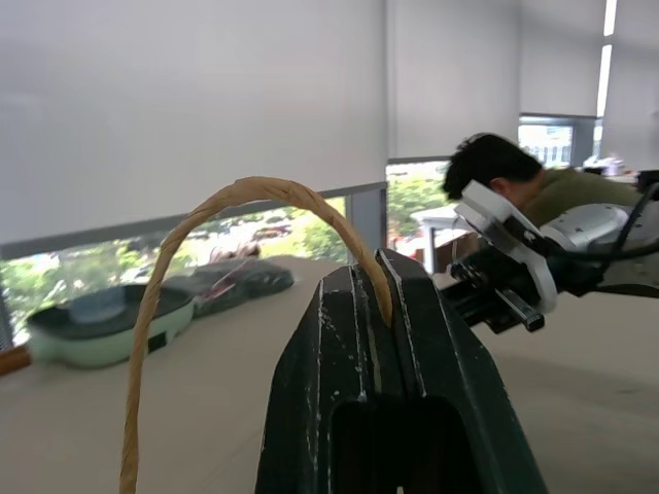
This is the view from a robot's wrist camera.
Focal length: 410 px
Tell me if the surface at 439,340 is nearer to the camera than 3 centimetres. No
